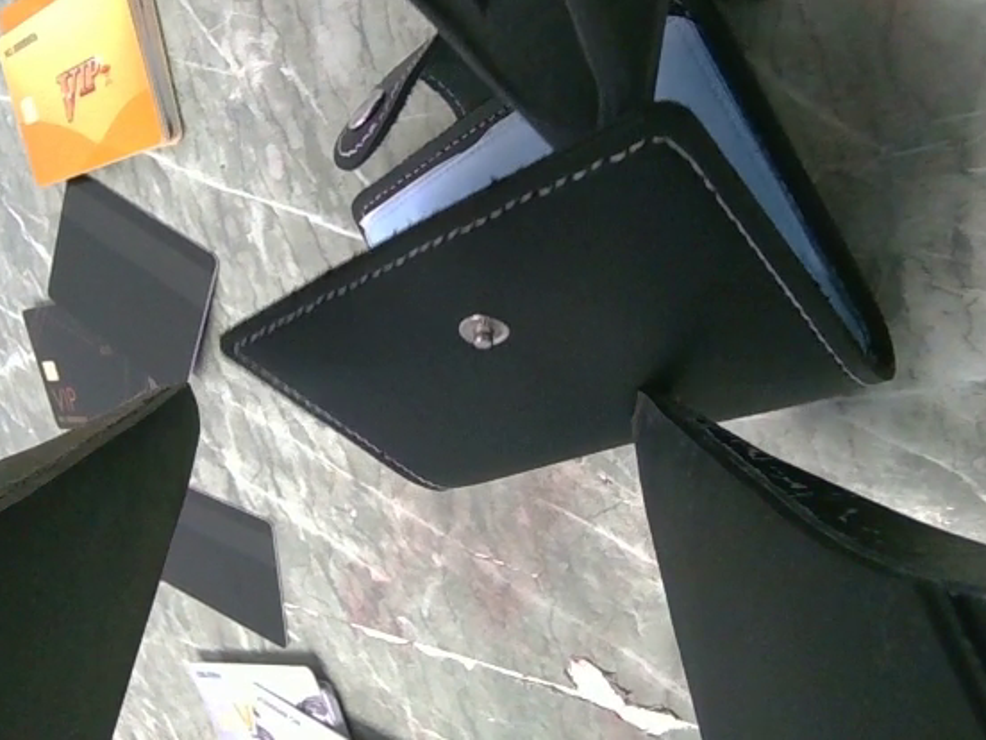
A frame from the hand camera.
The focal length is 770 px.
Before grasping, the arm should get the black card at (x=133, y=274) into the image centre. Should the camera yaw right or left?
left

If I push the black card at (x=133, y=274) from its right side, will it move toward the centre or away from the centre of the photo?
away from the centre

